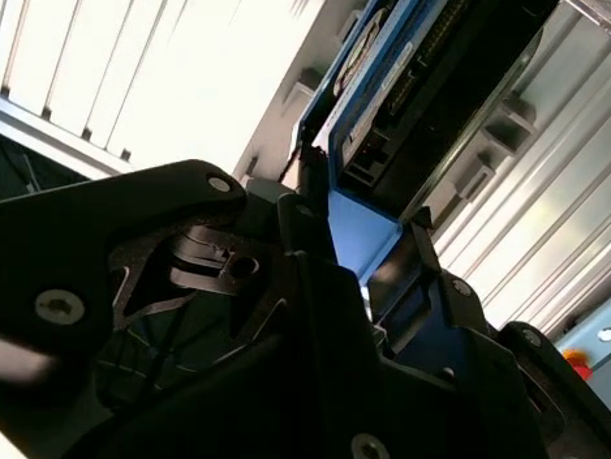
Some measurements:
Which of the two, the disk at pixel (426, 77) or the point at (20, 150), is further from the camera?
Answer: the point at (20, 150)
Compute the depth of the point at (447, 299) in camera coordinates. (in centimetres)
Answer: 11.6 cm
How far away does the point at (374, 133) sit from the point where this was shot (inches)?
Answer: 5.5 in
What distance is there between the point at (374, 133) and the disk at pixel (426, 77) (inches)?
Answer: 0.8 in
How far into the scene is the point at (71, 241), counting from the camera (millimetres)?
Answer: 78 mm
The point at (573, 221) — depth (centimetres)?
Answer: 49.7 cm
